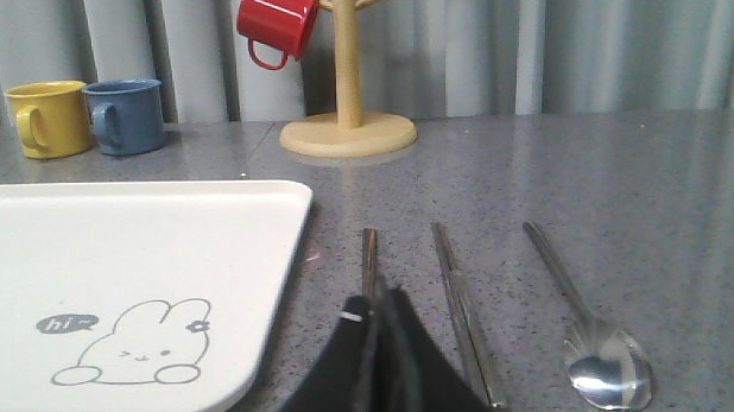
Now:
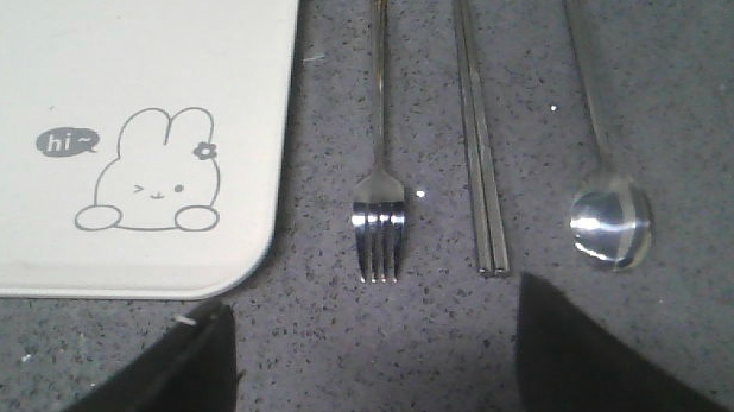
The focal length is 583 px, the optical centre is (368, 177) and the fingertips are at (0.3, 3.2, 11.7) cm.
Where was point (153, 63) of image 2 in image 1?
[165, 273]
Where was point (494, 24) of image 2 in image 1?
[471, 247]
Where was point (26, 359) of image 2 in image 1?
out of view
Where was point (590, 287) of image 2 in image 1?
out of view
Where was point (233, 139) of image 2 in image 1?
[226, 318]
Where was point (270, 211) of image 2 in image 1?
[251, 365]
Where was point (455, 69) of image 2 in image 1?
[438, 273]
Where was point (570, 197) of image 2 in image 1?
[562, 355]
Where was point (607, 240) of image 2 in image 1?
[608, 386]
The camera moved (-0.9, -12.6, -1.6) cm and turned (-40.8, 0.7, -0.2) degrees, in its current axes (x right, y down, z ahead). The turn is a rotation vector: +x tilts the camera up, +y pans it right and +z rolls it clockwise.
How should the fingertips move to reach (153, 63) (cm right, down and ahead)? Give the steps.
In image 1: (165, 273)
Lens distortion: small
Without the rotation = (165, 273) rotated by (40.8, -0.7, 0.2) degrees = (124, -181)
Disparity in y = -181 - 63 = -244 px
Pixels from centre = -181 - 177 = -358 px
Depth = (focal length * move down - pixels from centre * move ahead) / disparity = (583 * (-12.6) - (-358) * (-1.6)) / (-244) = (-7345.8 - 572.8) / (-244) = -7918.6 / (-244) = 32.5 cm
Right of the camera ≈ -11.8 cm
Down from the camera ≈ -6.3 cm
From the fingertips = (right, down, depth) - fingertips = (-11.8, -6.3, 32.5) - (0.3, 3.2, 11.7) = (-12.1, -9.5, 20.8) cm
Is that point where the fingertips would close? no
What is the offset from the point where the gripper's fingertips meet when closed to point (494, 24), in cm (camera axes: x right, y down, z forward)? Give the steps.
In image 1: (471, 247)
Lens distortion: small
Without the rotation = (471, 247) rotated by (40.8, -0.7, 0.2) degrees = (483, -215)
Disparity in y = -215 - 24 = -239 px
Pixels from centre = -215 - 177 = -392 px
Depth = (focal length * move down - pixels from centre * move ahead) / disparity = (583 * (-12.6) - (-392) * (-1.6)) / (-239) = (-7345.8 - 627.2) / (-239) = -7973 / (-239) = 33.4 cm
Right of the camera = (x - centre x) * depth / focal length = (494 - 368) * 33.4 / 583 = 7.2 cm
Down from the camera = (y - centre y) * depth / focal length = (24 - 177) * 33.4 / 583 = -8.8 cm
From the fingertips = (right, down, depth) - fingertips = (7.2, -8.8, 33.4) - (0.3, 3.2, 11.7) = (6.9, -12.0, 21.7) cm
Is that point where the fingertips would close? no
